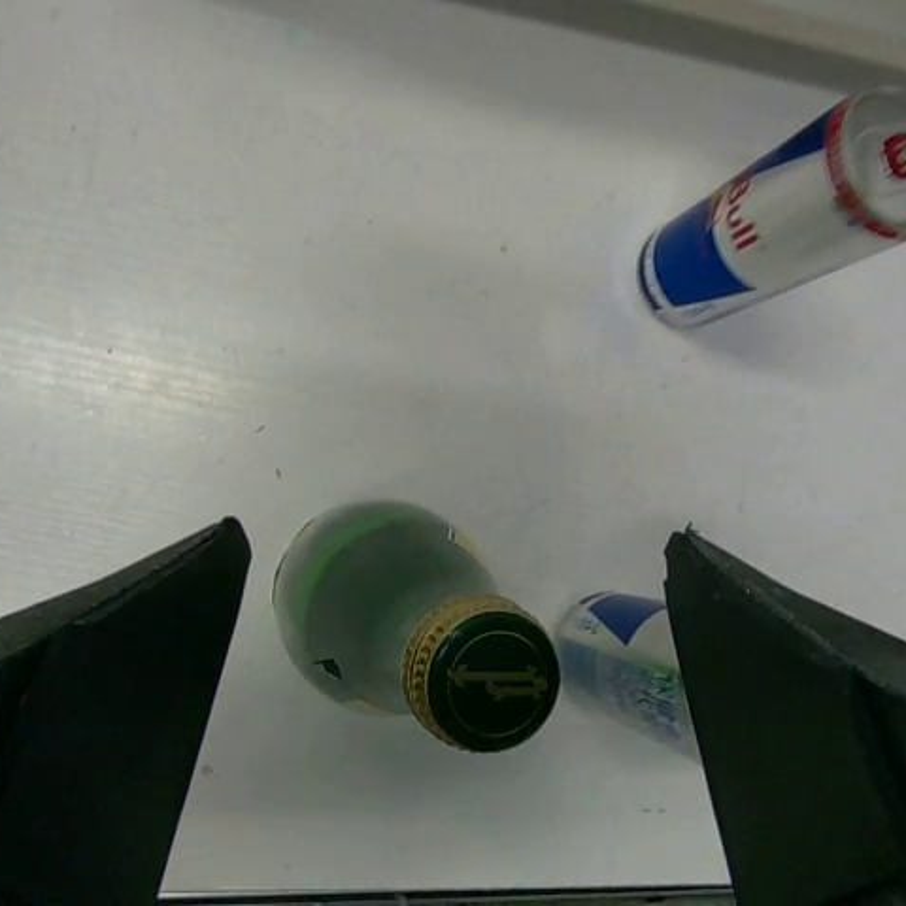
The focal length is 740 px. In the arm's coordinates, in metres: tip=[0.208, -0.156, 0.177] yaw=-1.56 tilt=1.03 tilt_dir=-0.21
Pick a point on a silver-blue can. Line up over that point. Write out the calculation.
Silver-blue can: at (623, 661)
Going straight down, the gripper lands at: (400, 543)
Error right in the picture ≈ 0.099 m
Error up in the picture ≈ -0.042 m
Picture right, in the arm's axes = (cos(yaw), sin(yaw)) = (cos(-1.56), sin(-1.56)) = (0.011, -1.000)
Picture up, in the arm's axes = (-sin(yaw), cos(yaw)) = (1.000, 0.011)
Move = error right · picture right + error up · picture up = 0.099 · (0.011, -1.000) + (-0.042) · (1.000, 0.011) = (-0.041, -0.099) m
Target = tip + move = (0.208, -0.156) + (-0.041, -0.099) = (0.167, -0.255) m
Distance to move = √((-0.041)² + (-0.099)²) = 0.107 m
Lined up already (within 0.02 m)? 0.107 ≥ 0.02, so no
